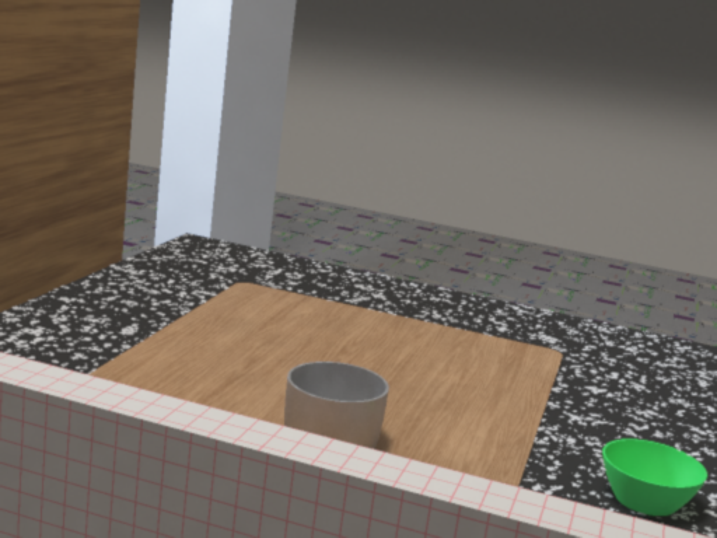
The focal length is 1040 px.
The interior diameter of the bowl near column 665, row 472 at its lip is 8.1cm.
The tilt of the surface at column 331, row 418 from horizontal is 89 deg.
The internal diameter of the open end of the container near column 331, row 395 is 8.2cm.
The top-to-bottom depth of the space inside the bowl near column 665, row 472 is 3.2cm.
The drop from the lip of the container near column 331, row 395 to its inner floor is 4.8cm.
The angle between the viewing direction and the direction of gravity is 74 deg.
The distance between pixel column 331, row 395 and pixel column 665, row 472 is 29.7cm.
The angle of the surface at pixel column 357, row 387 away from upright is 2 deg.
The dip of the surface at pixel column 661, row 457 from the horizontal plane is 69 deg.
